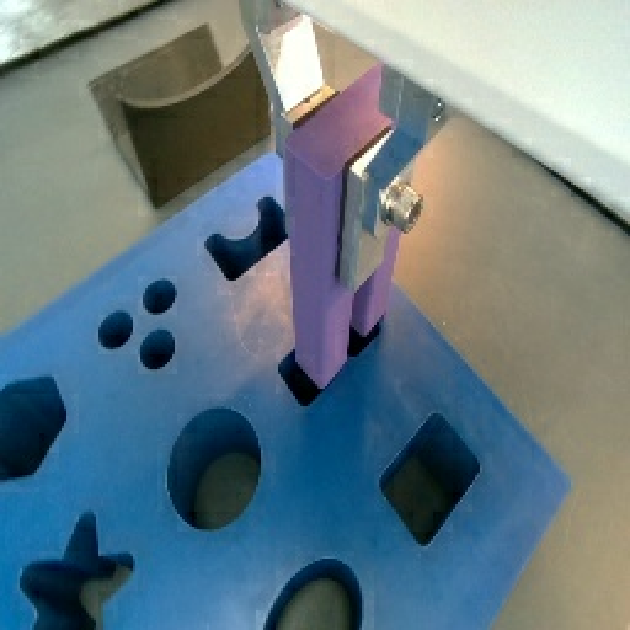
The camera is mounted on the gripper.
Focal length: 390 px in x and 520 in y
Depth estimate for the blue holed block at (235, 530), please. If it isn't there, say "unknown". about 16.5 cm
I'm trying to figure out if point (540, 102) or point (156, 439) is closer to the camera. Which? point (540, 102)
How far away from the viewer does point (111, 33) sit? about 43.0 cm
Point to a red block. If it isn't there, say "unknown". unknown
